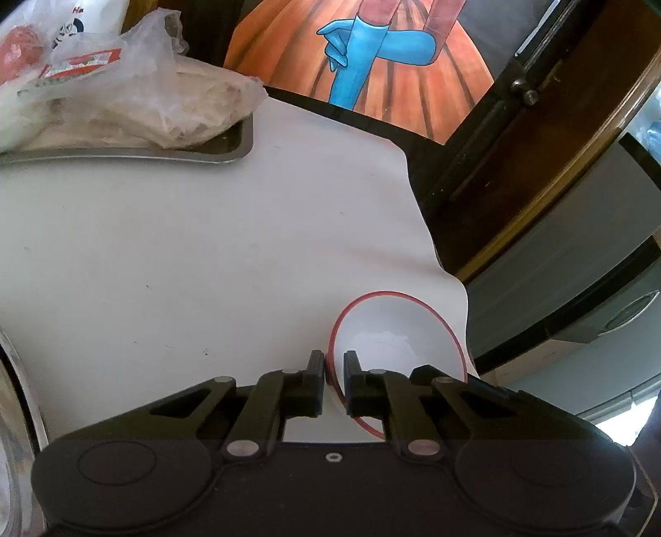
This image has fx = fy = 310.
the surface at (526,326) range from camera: 65.5 centimeters
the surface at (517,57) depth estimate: 50.8 centimeters
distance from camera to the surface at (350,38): 47.9 centimeters
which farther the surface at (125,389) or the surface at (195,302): The surface at (195,302)
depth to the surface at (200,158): 22.0 centimeters
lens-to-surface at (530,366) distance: 76.5 centimeters
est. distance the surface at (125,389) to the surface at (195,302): 6.7 centimeters
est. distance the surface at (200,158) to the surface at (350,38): 49.7 centimeters
